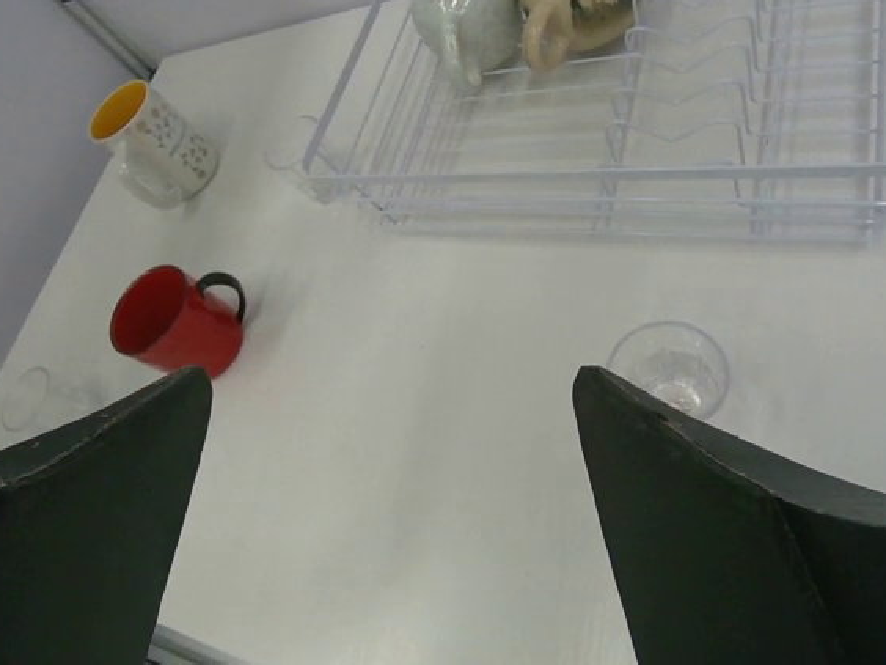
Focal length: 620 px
> Dragging the red mug to the left in the image: toward the centre or away from the centre?
A) toward the centre
B) away from the centre
B)
> If I poke the red mug on its left side, will it slide toward the centre of the photo?
A) yes
B) no
A)
